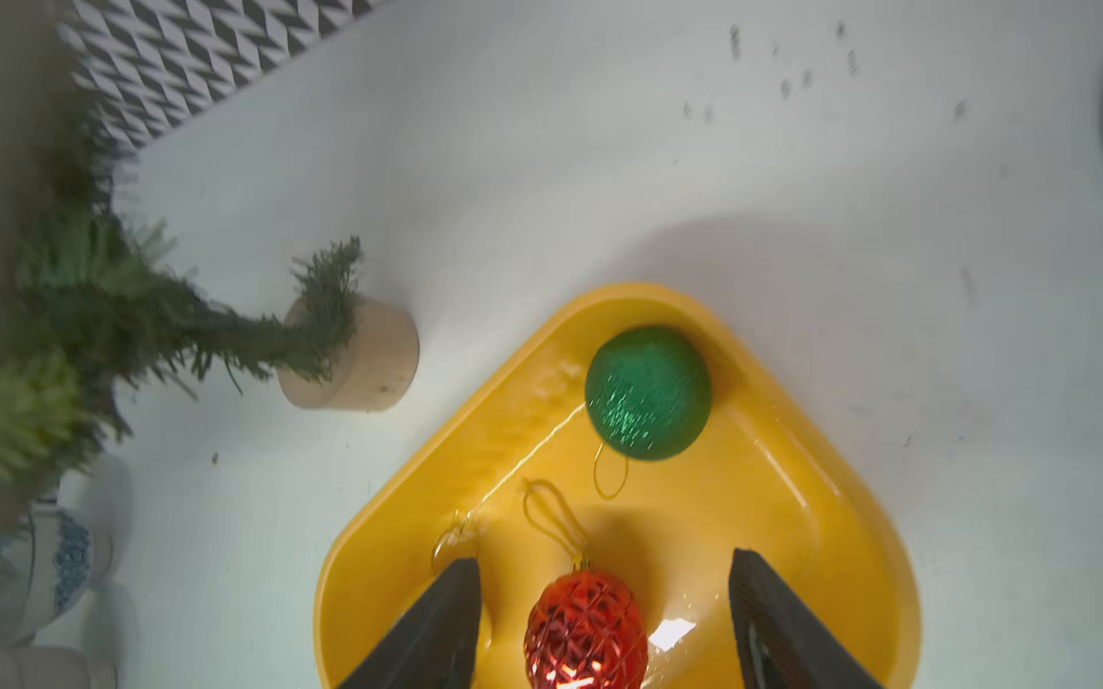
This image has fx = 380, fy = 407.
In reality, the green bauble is 5.3 cm wide.
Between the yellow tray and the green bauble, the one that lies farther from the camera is the yellow tray.
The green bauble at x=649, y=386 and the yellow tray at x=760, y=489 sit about 7.9 cm from each other.
